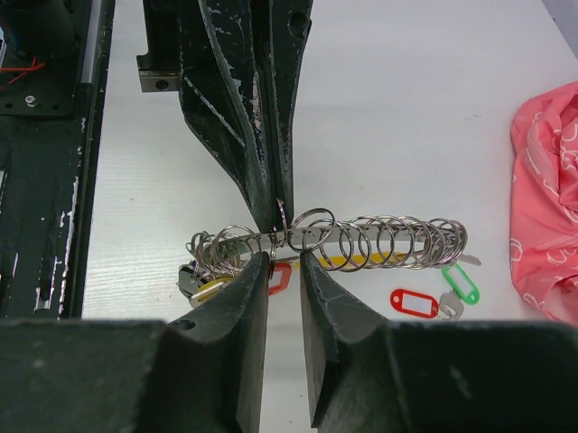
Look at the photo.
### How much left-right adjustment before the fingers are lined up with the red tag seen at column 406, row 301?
0.11 m right

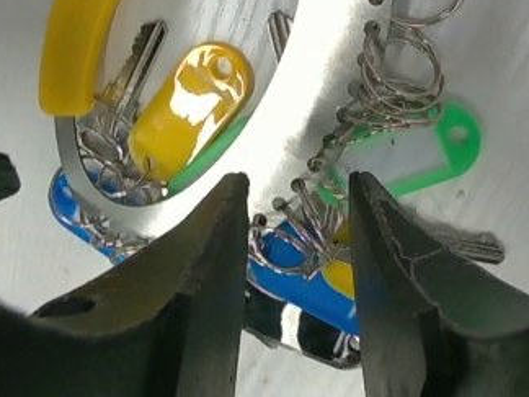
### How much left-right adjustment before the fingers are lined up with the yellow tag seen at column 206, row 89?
0.03 m left

